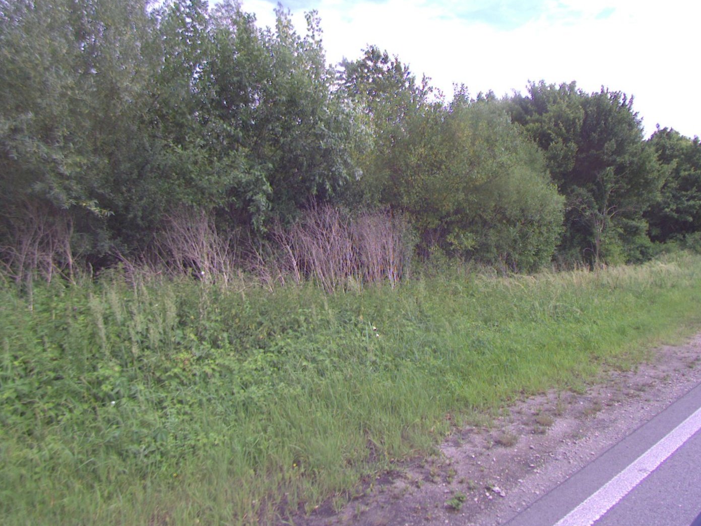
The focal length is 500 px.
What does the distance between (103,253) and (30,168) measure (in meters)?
2.02

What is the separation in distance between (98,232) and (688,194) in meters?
39.2

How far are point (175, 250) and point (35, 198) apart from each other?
2.14 meters

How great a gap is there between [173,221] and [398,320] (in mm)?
3915

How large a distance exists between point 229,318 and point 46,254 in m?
3.16

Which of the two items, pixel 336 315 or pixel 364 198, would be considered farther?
pixel 364 198

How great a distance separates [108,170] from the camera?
732 centimetres

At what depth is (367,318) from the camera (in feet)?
22.4

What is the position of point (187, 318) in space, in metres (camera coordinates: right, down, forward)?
(-1.73, 0.57, 5.26)

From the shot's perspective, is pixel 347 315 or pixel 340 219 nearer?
pixel 347 315

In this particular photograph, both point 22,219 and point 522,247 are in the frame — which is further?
point 522,247

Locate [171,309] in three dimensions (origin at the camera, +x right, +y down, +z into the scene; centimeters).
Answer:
(-183, 45, 506)

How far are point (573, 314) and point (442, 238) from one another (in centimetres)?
574

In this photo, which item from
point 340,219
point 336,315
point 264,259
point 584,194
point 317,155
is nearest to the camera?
point 336,315

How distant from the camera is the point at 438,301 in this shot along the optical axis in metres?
8.30

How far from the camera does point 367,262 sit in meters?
10.5

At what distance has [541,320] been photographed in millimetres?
8352

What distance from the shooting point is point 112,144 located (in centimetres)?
805

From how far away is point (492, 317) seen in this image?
26.9ft

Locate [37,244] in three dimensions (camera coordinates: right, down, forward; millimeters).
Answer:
(-4483, -257, 6985)

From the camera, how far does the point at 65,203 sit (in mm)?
7499

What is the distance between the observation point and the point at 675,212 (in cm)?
3563

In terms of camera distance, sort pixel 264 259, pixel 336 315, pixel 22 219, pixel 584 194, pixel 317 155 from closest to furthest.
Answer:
pixel 336 315 → pixel 22 219 → pixel 264 259 → pixel 317 155 → pixel 584 194
